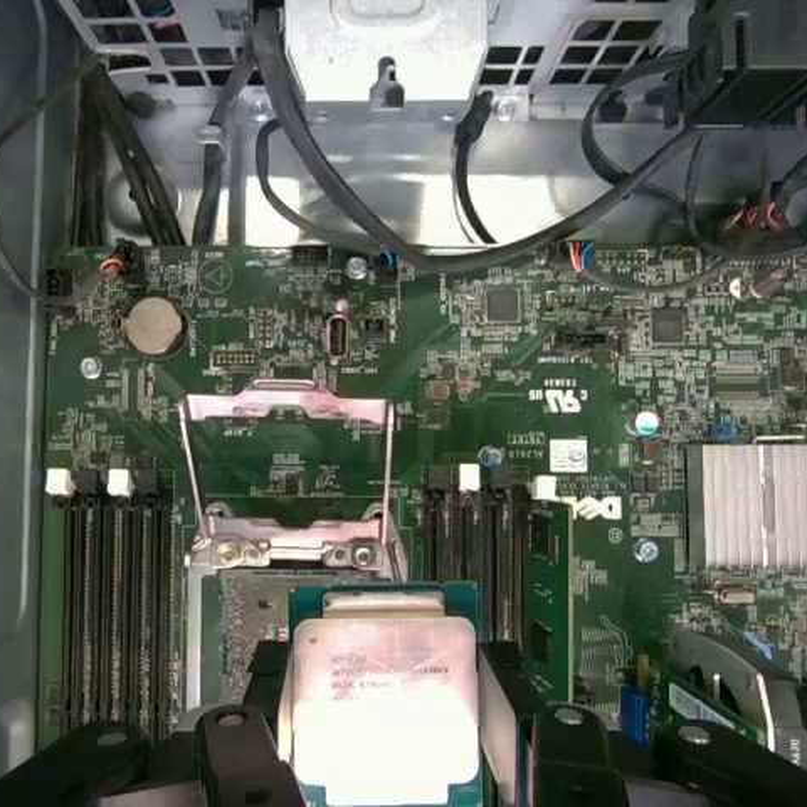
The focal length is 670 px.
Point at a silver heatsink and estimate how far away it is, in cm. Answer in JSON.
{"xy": [762, 500], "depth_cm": 21.7}
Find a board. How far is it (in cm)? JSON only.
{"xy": [518, 370], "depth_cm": 23.4}
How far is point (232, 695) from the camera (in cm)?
22.5
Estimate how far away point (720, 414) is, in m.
0.232
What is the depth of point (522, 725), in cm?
11.2
